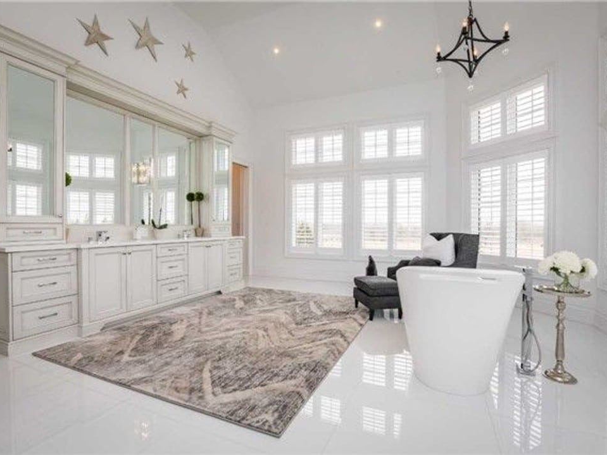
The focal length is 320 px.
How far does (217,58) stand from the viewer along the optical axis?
6046 millimetres

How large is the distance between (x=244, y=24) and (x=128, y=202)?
146 inches

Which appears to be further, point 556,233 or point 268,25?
point 268,25

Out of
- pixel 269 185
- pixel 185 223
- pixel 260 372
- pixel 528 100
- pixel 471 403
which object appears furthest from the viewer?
pixel 269 185

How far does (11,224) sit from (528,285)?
4.49 m

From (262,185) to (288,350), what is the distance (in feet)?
15.7

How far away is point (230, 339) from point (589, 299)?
408cm

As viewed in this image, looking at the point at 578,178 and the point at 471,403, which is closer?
the point at 471,403

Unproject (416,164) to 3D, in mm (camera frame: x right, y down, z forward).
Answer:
(2079, -1154, 5826)

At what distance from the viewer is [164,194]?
16.0ft

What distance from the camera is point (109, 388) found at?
2195mm

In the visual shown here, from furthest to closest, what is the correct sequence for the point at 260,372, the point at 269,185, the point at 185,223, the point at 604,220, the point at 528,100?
the point at 269,185 → the point at 185,223 → the point at 528,100 → the point at 604,220 → the point at 260,372

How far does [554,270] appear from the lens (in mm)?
2435

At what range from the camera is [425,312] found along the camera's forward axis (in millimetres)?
2183

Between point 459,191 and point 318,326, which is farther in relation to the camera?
point 459,191

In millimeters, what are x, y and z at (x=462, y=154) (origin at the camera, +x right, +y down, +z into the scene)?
(2635, -1206, 5236)

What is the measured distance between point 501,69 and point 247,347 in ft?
16.8

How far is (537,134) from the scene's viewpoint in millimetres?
4145

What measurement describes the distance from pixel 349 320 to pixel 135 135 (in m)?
3.85

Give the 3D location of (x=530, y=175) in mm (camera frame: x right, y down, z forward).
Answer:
(3043, -696, 4239)

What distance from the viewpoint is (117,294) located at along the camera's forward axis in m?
3.53

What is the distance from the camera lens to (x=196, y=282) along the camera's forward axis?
469cm

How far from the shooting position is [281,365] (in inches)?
99.9
